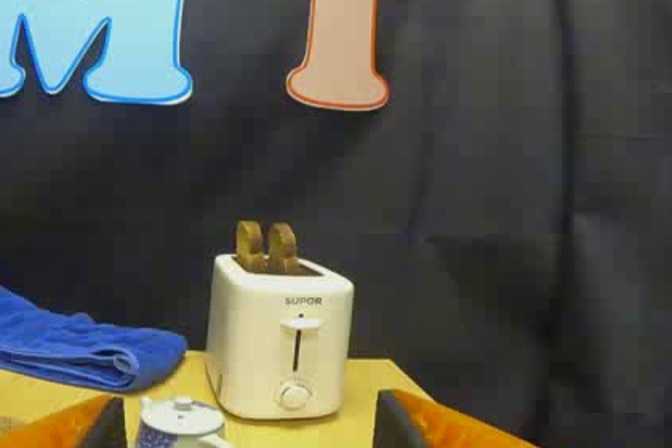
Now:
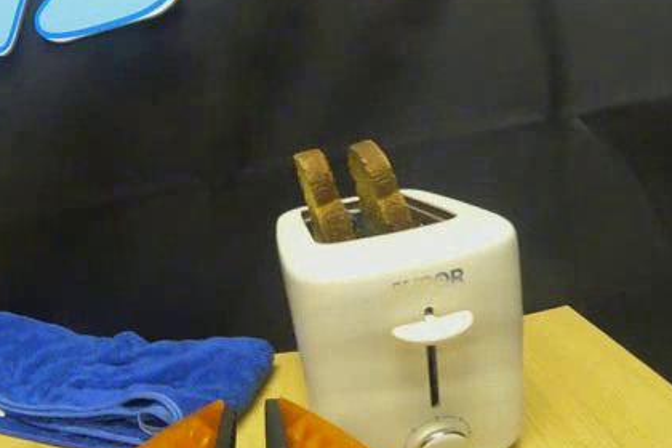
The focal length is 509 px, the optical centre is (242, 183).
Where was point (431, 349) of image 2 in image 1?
[298, 335]
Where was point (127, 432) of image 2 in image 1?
[95, 373]
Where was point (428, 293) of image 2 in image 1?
[301, 306]
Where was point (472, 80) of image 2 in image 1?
[360, 196]
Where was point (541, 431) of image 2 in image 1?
[352, 413]
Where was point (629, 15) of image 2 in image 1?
[484, 175]
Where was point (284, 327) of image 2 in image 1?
[188, 332]
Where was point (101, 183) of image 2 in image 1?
[93, 205]
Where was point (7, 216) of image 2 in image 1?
[12, 211]
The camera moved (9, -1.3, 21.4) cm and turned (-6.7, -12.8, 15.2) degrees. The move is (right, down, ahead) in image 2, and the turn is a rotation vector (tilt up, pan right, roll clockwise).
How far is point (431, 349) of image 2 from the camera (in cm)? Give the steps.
In image 1: (298, 335)
Lens distortion: too large to triangulate
Depth by eye ≈ 21.4 cm
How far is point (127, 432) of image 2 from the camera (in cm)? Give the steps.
In image 1: (95, 373)
Lens distortion: too large to triangulate
Depth by eye ≈ 31.3 cm
